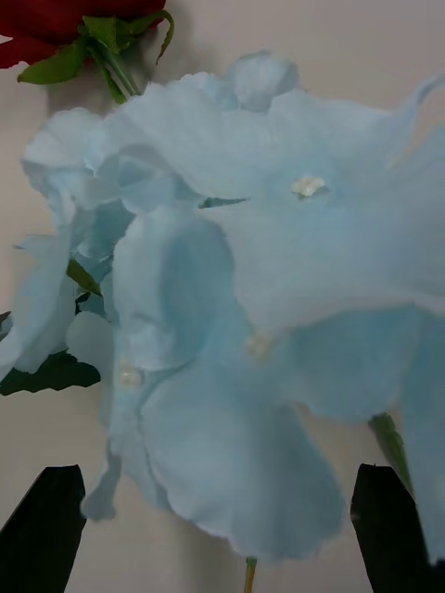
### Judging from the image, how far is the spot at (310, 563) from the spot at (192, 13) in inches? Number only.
10.5

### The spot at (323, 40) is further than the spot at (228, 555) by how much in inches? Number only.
1.5

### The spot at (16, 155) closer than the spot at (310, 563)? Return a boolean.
False

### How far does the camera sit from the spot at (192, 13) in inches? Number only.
7.5

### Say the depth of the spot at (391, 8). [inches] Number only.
7.2

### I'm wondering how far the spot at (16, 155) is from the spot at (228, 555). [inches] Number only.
8.2

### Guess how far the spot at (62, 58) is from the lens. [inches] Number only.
6.3

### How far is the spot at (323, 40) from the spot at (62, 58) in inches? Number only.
5.0

